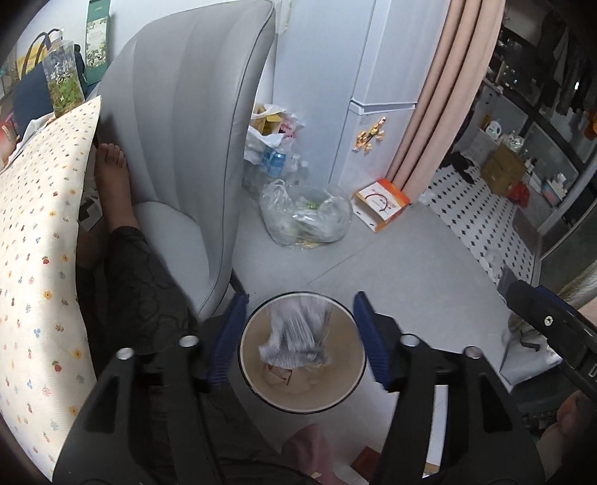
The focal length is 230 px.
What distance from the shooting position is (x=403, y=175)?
1.125 m

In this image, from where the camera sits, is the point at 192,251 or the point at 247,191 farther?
the point at 247,191

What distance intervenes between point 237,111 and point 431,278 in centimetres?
111.6

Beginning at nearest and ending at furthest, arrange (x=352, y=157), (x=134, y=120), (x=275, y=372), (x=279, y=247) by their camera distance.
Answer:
(x=134, y=120) → (x=275, y=372) → (x=352, y=157) → (x=279, y=247)

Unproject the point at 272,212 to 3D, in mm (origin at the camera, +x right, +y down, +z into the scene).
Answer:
(-99, -103, 881)

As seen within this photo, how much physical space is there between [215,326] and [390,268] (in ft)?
3.386

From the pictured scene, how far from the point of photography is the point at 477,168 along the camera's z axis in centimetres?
185.5

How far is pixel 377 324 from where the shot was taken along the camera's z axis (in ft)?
0.289

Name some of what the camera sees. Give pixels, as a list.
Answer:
- flower-print cloth (41, 239)
- blurred crumpled wrapper (295, 332)

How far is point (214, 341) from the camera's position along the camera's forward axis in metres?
0.075

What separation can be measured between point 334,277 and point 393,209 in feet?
1.518

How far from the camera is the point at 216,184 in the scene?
276mm

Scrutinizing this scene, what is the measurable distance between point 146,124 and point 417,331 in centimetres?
115.8

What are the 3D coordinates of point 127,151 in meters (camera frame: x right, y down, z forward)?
(-0.400, -0.204, 0.398)

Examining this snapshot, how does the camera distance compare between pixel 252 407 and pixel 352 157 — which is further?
pixel 352 157

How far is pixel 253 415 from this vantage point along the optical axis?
0.593 meters

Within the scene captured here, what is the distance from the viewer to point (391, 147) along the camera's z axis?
1.012 m

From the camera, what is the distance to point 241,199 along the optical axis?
1.121m
